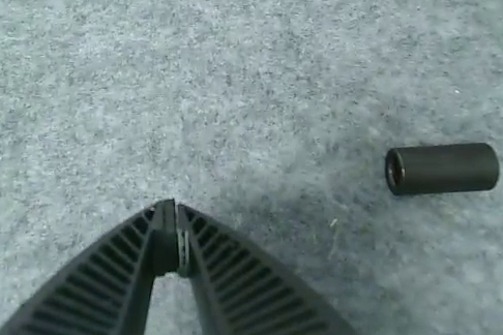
I'd like the distance from the camera to the sleeve. I need it in centimetres.
16.8 centimetres.
What gripper opening do I need for the sleeve? I need it in centimetres.
1.7 centimetres.
